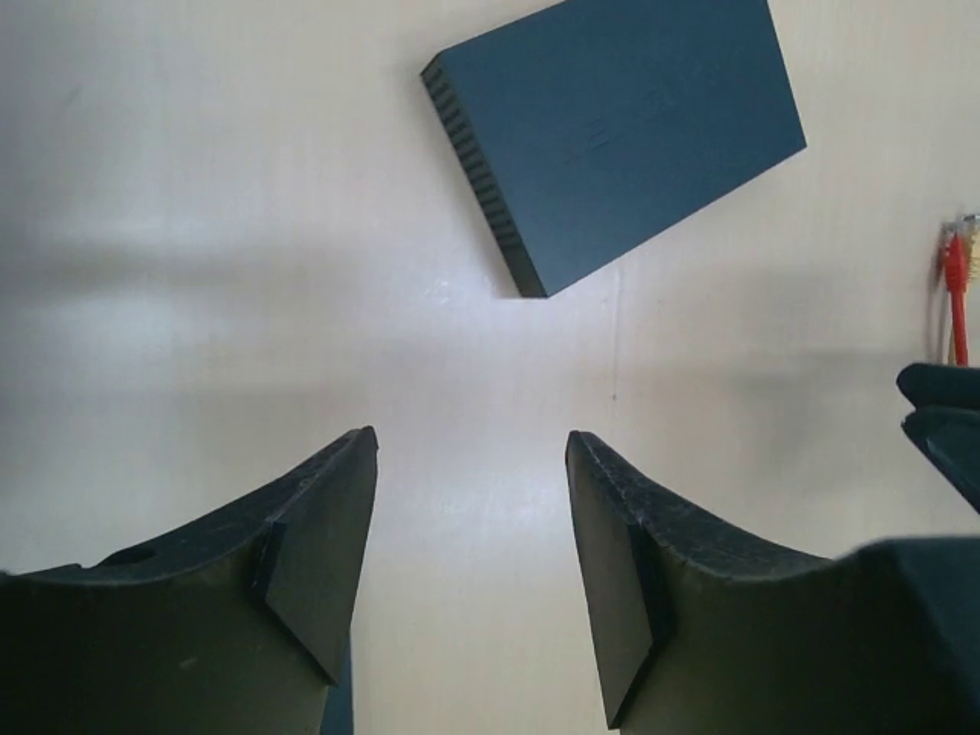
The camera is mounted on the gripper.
Query: What lateral offset do the fingertips have to make up to be aligned with the red plug? Reply in plain English.
Result: Around 28.7 cm to the right.
Query: Ignoring left-right and up-down, how far ahead of the fingers along the tool axis is the red plug? Reply in plain English.
Result: 20.0 cm in the pointing direction.
